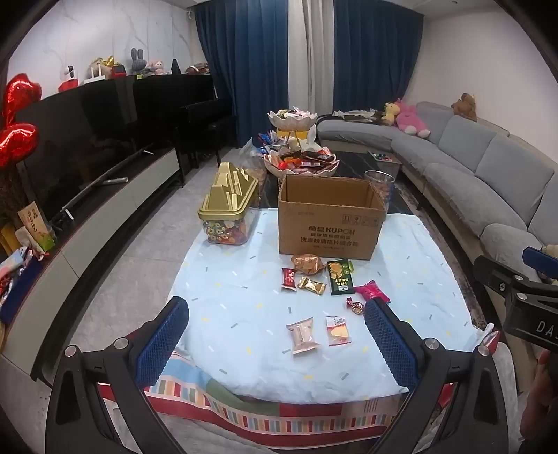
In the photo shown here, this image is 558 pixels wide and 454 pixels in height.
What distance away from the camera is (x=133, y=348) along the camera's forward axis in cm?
5.9

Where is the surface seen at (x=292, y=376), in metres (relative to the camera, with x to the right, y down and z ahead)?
(0.027, 0.234, 0.305)

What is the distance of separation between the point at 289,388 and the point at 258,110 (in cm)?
285.2

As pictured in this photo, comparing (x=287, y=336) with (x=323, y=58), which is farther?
(x=323, y=58)

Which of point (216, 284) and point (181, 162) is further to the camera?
point (181, 162)

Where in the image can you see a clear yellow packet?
(337, 331)

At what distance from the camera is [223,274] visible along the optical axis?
1.603 feet

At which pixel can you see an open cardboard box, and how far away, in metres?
(330, 223), 0.452 metres

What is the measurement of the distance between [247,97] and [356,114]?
1384 mm

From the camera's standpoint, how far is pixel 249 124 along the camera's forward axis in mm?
2553

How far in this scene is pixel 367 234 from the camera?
454 millimetres

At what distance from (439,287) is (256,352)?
458mm

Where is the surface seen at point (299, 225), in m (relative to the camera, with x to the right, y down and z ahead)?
(0.049, -0.026, 0.468)

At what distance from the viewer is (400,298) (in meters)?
0.411

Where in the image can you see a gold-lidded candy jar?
[228,209]

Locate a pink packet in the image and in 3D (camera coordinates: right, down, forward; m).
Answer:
(375,290), at (0.204, 0.109, 0.401)

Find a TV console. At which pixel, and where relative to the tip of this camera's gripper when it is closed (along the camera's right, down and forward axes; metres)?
(105, 209), offset (-0.993, -0.195, 0.812)

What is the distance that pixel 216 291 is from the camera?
45.3 cm

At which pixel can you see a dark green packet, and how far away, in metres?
(340,278), 0.449 metres

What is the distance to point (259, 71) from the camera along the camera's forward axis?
2.091 meters

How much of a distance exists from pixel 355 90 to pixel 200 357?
3.072 m

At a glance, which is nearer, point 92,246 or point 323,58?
point 92,246

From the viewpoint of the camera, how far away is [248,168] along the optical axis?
0.739 meters
